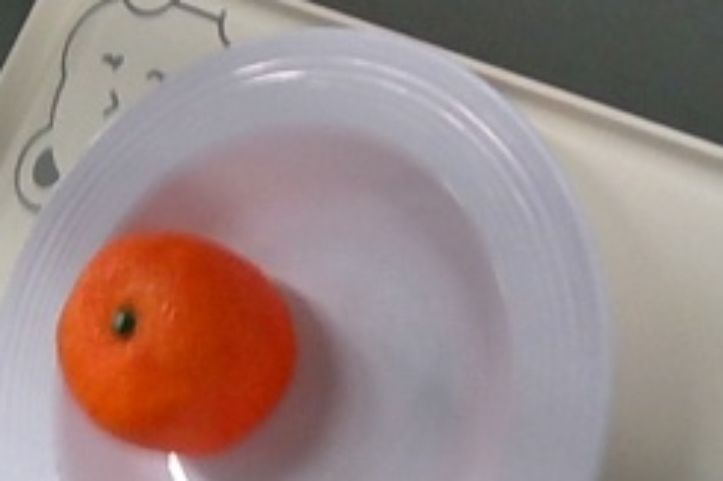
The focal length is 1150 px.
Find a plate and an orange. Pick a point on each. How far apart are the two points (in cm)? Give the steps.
Plate: pixel (497, 426), depth: about 33.7 cm
Orange: pixel (175, 346), depth: about 33.2 cm
Offset across the image: about 9.7 cm
Depth offset = 33.7 - 33.2 = 0.5 cm
Distance = sqrt(offset across the image^2 + depth offset^2) = sqrt(9.7^2 + 0.5^2) = 9.7 cm
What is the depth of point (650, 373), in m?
0.320
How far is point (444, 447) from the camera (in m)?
0.345
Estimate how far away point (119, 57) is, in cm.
44.7
